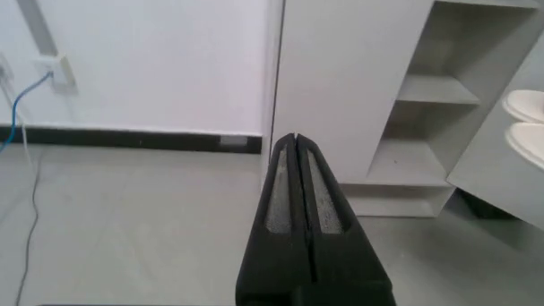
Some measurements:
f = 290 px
Q: What depth would a depth sensor at the camera report for point (171, 152)? No need to be exact.
A: 100 centimetres
Q: Which of point (534, 122) and point (61, 223) is the camera farther from?
A: point (61, 223)
Q: How far does point (177, 291) lie from the point of view of this shot? No need to be exact.
A: 68 centimetres
Q: Distance between point (534, 122) and point (171, 152) please
No need to be exact.
A: 93 centimetres
Q: Would you say point (432, 153) sits under 50 centimetres away from the camera?
A: no
Q: Point (346, 94) closer than point (61, 57)?
A: yes
